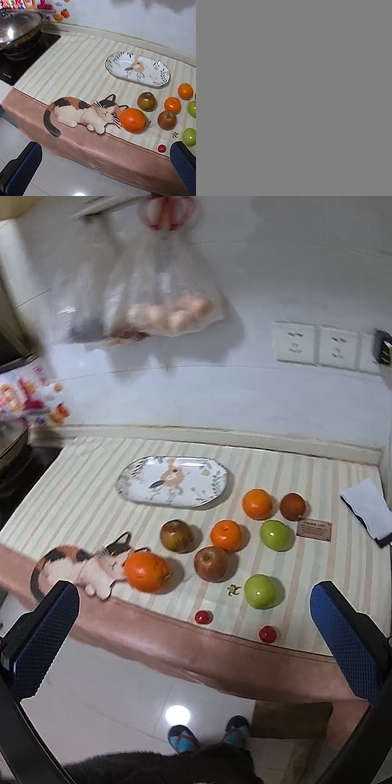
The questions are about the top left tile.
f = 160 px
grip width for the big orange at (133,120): 89 millimetres
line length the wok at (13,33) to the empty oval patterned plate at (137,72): 574 millimetres
